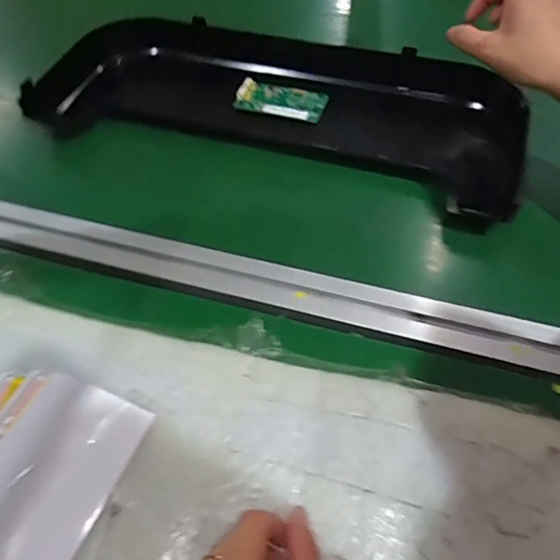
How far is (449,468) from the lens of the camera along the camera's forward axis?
31.3 centimetres

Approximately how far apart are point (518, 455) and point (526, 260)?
0.17 meters

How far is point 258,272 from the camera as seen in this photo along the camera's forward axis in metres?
0.42

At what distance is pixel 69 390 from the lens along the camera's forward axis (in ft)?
1.15

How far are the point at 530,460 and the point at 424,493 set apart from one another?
0.07 m

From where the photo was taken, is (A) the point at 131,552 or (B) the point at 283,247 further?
(B) the point at 283,247

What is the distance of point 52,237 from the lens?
0.45m

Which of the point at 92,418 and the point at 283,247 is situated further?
the point at 283,247

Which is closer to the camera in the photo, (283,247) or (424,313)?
(424,313)

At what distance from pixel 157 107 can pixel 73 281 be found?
22.8cm

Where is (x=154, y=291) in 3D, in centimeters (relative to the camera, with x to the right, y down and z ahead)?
(-10.6, 1.0, 41.6)

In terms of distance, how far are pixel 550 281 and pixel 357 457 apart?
227 millimetres

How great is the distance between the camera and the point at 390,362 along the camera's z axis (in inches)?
14.51

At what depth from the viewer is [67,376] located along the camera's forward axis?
1.179 feet

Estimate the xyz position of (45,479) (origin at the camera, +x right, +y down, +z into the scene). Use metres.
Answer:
(-0.152, 0.129, 0.319)

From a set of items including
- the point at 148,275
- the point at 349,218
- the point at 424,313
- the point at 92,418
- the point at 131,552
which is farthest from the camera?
the point at 349,218

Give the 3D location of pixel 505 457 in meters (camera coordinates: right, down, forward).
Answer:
(0.145, 0.114, 0.316)

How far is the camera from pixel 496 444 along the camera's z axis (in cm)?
32.1

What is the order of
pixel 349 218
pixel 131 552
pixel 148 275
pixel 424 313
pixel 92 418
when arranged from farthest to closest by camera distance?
pixel 349 218 → pixel 148 275 → pixel 424 313 → pixel 92 418 → pixel 131 552

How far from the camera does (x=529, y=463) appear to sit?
31.3cm

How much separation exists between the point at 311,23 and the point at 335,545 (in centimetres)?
83.4

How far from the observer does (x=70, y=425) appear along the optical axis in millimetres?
337

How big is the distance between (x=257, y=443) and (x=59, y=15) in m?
0.96
